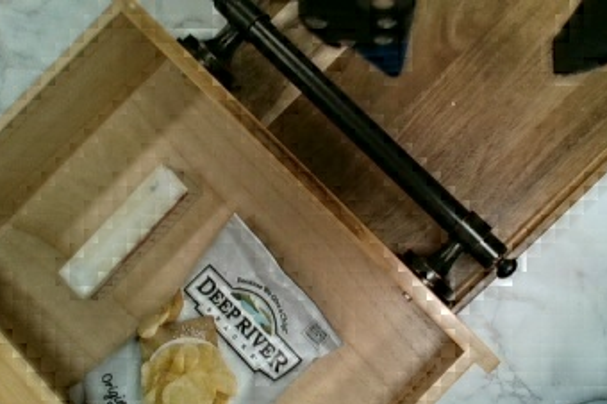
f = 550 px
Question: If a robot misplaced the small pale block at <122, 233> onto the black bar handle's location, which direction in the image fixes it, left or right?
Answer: left

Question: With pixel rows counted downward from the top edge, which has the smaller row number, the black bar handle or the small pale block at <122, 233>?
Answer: the black bar handle

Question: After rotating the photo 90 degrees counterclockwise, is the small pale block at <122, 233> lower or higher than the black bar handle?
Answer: lower

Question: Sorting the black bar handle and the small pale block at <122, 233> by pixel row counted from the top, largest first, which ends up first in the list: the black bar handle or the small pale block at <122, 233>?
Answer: the small pale block

